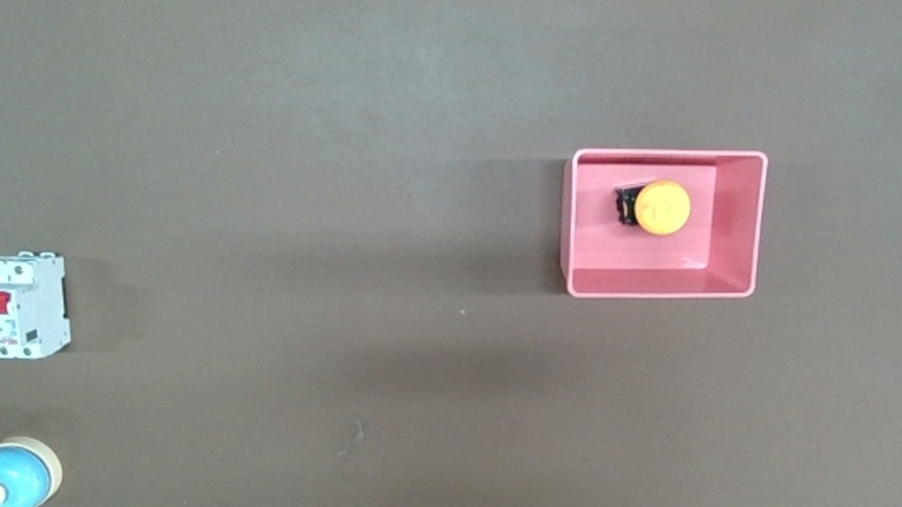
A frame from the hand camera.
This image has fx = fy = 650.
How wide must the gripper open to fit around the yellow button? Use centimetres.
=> 3.9cm
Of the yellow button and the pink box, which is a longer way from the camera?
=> the pink box
